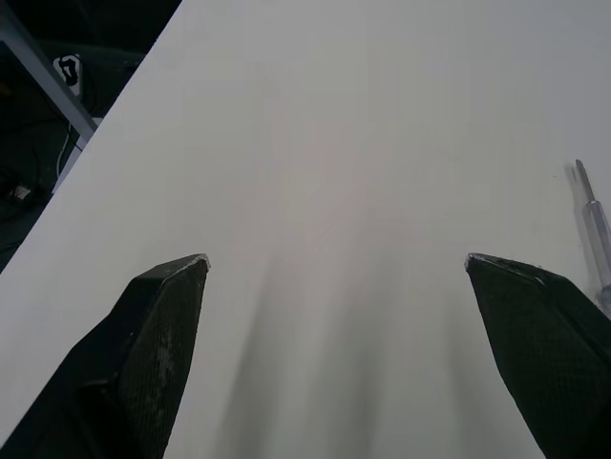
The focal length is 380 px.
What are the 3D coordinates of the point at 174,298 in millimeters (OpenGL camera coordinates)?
(-27, -14, -76)

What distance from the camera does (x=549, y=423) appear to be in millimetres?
68

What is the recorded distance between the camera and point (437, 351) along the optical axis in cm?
13.9

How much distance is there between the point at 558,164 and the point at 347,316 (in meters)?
0.127

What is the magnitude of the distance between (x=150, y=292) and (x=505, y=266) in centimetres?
7.7

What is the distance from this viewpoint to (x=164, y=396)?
70mm

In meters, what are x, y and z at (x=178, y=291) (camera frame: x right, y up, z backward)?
(-0.027, -0.013, -0.079)

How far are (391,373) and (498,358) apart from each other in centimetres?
5.8

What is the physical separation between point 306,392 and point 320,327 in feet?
0.080

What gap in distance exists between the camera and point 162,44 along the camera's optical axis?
0.842ft

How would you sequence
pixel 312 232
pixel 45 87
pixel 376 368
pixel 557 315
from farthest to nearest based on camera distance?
pixel 45 87, pixel 312 232, pixel 376 368, pixel 557 315

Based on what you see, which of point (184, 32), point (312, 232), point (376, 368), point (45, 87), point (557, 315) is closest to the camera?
point (557, 315)

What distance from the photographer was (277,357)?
14.5cm

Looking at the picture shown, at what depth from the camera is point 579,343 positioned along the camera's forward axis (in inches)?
2.41

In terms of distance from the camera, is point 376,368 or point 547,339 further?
point 376,368

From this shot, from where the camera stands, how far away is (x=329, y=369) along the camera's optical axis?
14.1 cm

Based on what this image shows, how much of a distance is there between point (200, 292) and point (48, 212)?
5.61 inches

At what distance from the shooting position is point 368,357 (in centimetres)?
14.2

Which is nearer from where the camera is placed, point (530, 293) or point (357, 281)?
point (530, 293)

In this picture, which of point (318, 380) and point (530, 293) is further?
point (318, 380)

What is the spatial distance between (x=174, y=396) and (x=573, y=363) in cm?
7.3

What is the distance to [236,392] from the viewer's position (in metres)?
0.139

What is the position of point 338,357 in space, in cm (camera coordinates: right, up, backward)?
(1.2, -4.8, -14.3)
